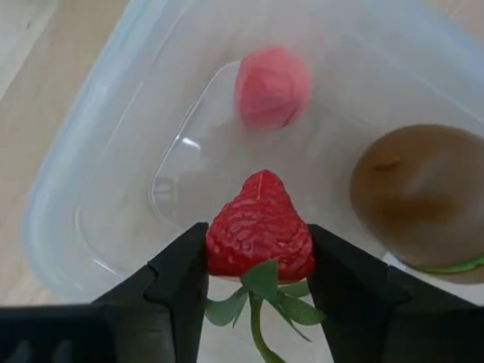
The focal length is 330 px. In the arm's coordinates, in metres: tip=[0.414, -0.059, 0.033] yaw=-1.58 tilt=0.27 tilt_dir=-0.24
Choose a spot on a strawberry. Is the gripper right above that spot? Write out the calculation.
Strawberry: pixel (260, 239)
Going straight down, the gripper lands at: (260, 242)
Offset right in the picture ~ -0.003 m
Offset up in the picture ~ 0.006 m
Picture right, in the arm's axes = (cos(yaw), sin(yaw)) = (cos(-1.58), sin(-1.58)) = (-0.009, -1.000)
Picture up, in the arm's axes = (-sin(yaw), cos(yaw)) = (1.000, -0.009)
Move = offset right * picture right + offset up * picture up = -0.003 * (-0.009, -1.000) + 0.006 * (1.000, -0.009) = (0.006, 0.003) m
New position = tip + move = (0.414, -0.059) + (0.006, 0.003) = (0.420, -0.056) m
Length of the move = sqrt(0.006**2 + 0.003**2) = 0.007 m
Lined up (within 0.02 m)? 0.007 < 0.02, so yes
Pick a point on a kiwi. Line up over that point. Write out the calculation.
Kiwi: pixel (435, 197)
Going straight down, the gripper lands at: (260, 242)
Offset right in the picture ~ 0.053 m
Offset up in the picture ~ 0.015 m
Picture right, in the arm's axes = (cos(yaw), sin(yaw)) = (cos(-1.58), sin(-1.58)) = (-0.009, -1.000)
Picture up, in the arm's axes = (-sin(yaw), cos(yaw)) = (1.000, -0.009)
Move = offset right * picture right + offset up * picture up = 0.053 * (-0.009, -1.000) + 0.015 * (1.000, -0.009) = (0.015, -0.053) m
New position = tip + move = (0.414, -0.059) + (0.015, -0.053) = (0.429, -0.112) m
Length of the move = sqrt(0.015**2 + (-0.053)**2) = 0.055 m
Lined up to begin with (within 0.02 m)? 0.055 >= 0.02, so no
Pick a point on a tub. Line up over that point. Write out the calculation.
Tub: pixel (87, 172)
Going straight down, the gripper lands at: (260, 242)
Offset right in the picture ~ -0.071 m
Offset up in the picture ~ 0.021 m
Picture right, in the arm's axes = (cos(yaw), sin(yaw)) = (cos(-1.58), sin(-1.58)) = (-0.009, -1.000)
Picture up, in the arm's axes = (-sin(yaw), cos(yaw)) = (1.000, -0.009)
Move = offset right * picture right + offset up * picture up = -0.071 * (-0.009, -1.000) + 0.021 * (1.000, -0.009) = (0.022, 0.071) m
New position = tip + move = (0.414, -0.059) + (0.022, 0.071) = (0.436, 0.012) m
Length of the move = sqrt(0.022**2 + 0.071**2) = 0.074 m
Lined up to begin with (within 0.02 m)? 0.074 >= 0.02, so no
